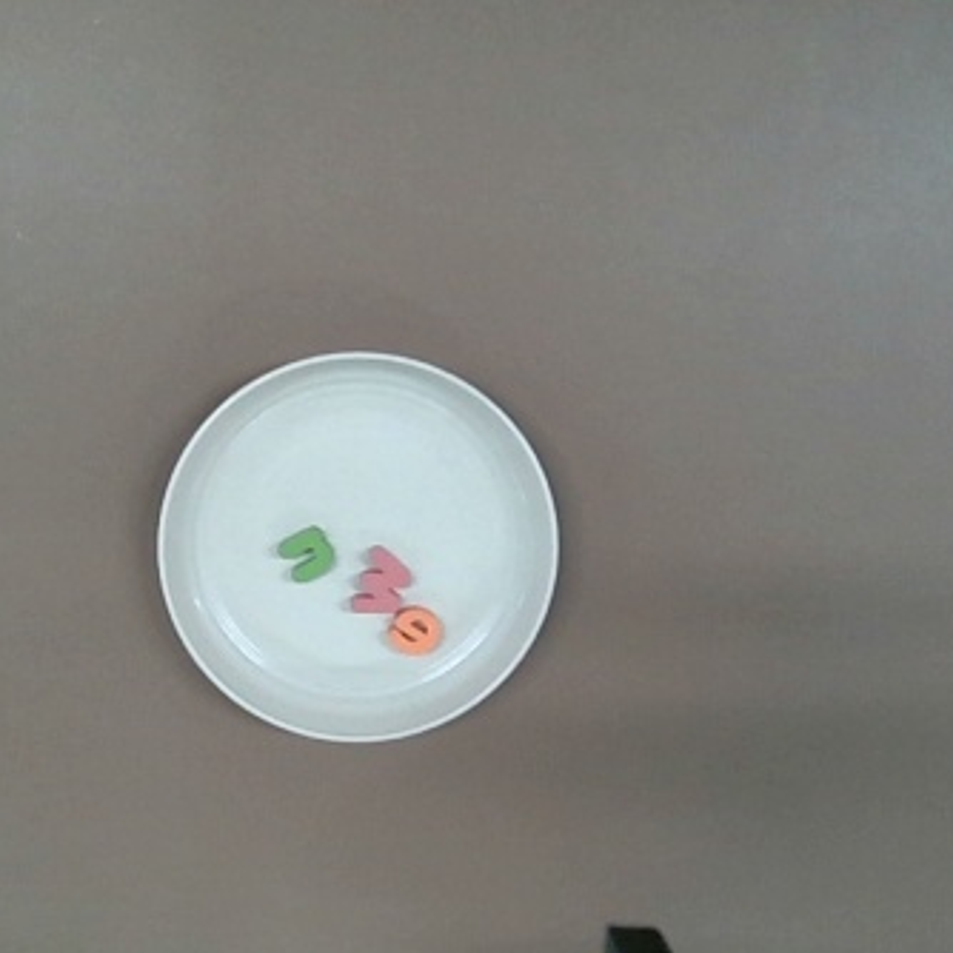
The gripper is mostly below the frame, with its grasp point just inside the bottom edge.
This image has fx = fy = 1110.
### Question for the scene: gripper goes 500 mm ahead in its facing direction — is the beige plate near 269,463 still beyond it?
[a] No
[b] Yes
a

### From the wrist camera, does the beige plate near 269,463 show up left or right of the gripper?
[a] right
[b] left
b

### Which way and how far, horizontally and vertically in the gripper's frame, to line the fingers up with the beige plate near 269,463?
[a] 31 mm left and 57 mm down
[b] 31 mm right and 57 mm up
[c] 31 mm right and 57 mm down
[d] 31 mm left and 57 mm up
d

